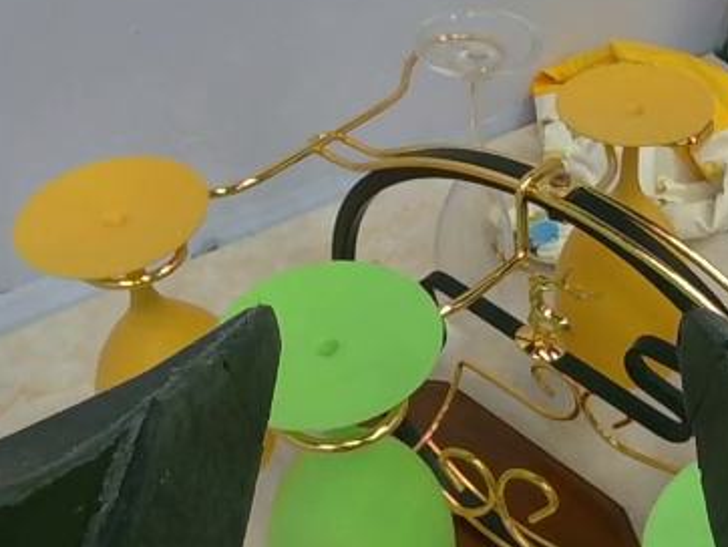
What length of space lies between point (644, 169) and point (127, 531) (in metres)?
0.60

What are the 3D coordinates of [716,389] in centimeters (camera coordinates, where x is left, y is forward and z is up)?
(-5.6, 12.1, -1.9)

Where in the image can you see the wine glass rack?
(626,238)

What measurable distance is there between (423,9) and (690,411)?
0.58 metres

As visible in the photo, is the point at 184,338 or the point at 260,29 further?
the point at 260,29

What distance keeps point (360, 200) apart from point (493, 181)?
0.10m

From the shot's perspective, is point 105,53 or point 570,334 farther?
point 105,53

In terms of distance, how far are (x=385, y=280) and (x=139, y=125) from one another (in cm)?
39.4

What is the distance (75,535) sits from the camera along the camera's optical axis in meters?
0.08

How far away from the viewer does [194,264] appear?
668mm

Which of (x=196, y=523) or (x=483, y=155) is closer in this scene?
(x=196, y=523)

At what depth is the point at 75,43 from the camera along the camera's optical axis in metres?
0.55

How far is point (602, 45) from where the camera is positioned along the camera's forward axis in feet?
2.62

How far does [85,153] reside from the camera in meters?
0.61

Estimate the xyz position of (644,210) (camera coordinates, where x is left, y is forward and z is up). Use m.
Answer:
(-0.147, 0.396, 0.033)

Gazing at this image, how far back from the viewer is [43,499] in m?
0.08

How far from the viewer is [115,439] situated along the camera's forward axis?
9.3 centimetres

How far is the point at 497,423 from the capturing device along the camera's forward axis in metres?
0.54

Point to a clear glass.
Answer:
[469,77]
